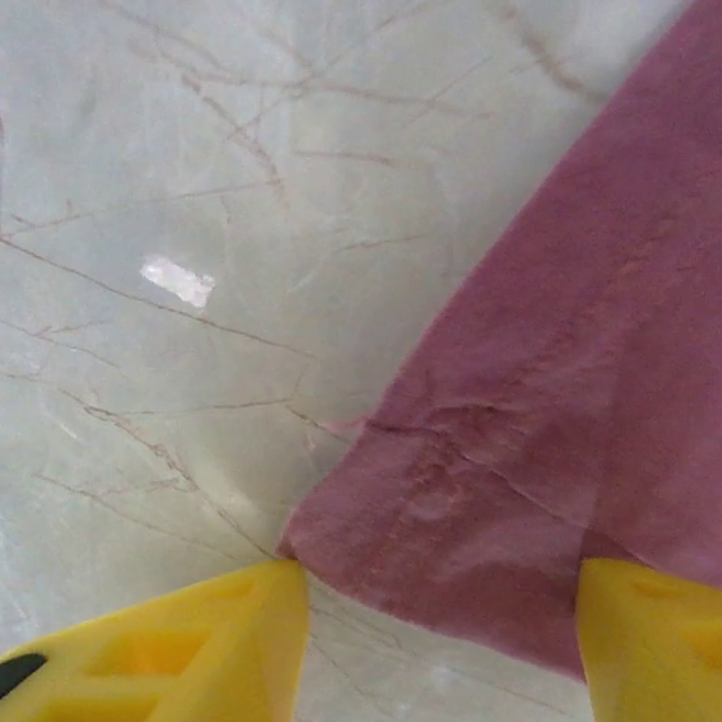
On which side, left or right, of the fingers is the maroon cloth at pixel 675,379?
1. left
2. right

2. right

